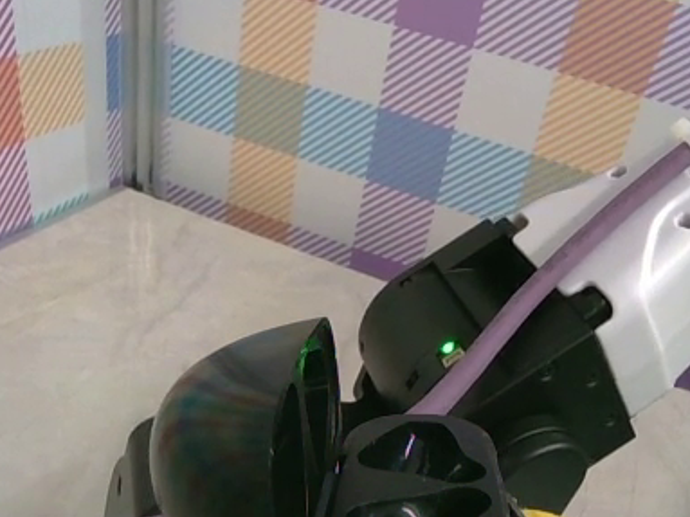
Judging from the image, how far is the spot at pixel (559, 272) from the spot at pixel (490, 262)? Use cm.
~3.0 cm.
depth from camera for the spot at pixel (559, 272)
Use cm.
~20.0 cm.
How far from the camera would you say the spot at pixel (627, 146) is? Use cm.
~69.4 cm.
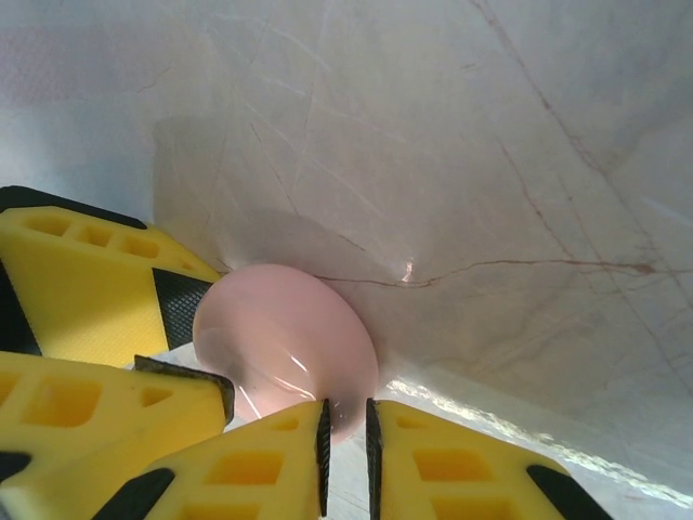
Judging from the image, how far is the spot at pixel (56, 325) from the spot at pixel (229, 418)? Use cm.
~6.3 cm.
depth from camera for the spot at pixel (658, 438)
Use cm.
~7.3 cm.
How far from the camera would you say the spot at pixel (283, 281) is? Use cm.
~9.8 cm.
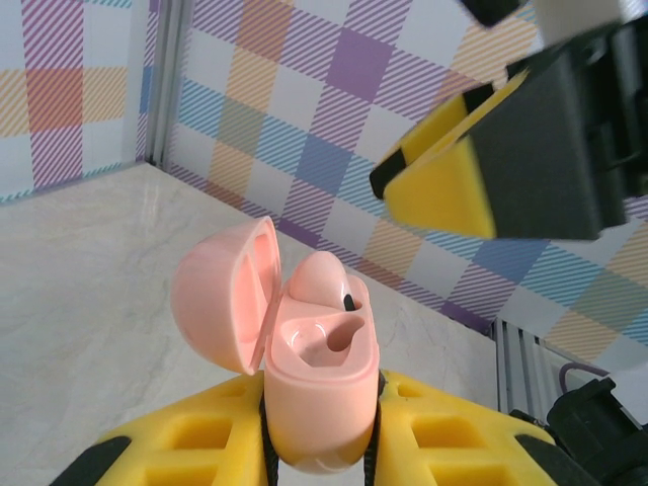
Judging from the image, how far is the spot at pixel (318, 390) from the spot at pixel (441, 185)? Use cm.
~9.5 cm.
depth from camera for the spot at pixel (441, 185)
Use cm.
~13.6 cm.
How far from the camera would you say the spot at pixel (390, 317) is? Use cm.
~60.9 cm.
